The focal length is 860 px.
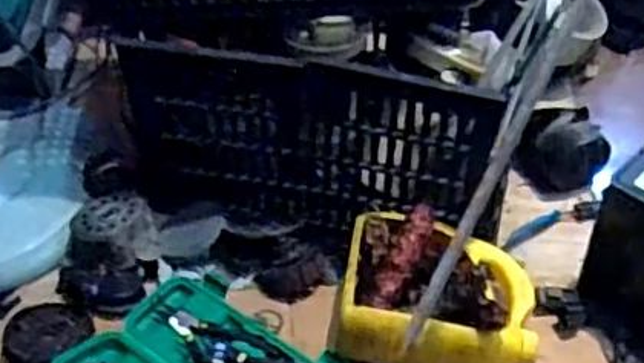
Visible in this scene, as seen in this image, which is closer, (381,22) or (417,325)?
(417,325)

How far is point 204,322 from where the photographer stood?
3.393 ft

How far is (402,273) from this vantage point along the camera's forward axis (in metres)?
0.957

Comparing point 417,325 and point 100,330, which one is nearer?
point 417,325

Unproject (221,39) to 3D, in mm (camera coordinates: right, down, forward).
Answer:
(-129, -183, 1108)

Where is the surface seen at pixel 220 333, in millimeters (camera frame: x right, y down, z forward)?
(-121, 180, 1025)

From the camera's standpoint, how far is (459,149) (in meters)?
1.014

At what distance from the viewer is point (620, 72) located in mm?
1518

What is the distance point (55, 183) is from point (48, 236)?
88 mm

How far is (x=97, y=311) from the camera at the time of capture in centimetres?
107.7

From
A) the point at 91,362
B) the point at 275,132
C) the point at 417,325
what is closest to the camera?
the point at 417,325

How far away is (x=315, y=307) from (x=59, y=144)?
1.604 ft

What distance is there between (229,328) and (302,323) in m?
0.090

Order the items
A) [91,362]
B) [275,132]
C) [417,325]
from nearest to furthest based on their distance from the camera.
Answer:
1. [417,325]
2. [91,362]
3. [275,132]

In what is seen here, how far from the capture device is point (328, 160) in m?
1.097

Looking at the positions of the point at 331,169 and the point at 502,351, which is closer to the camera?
the point at 502,351

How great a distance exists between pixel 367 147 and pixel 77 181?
0.431 m

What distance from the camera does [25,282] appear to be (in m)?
1.125

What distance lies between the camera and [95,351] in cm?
99.4

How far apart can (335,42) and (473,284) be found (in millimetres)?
366

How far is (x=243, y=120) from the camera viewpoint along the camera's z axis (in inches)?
42.79

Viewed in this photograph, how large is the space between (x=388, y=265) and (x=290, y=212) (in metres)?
0.232

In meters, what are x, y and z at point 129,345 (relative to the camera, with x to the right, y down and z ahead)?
(-0.225, 0.192, 1.010)
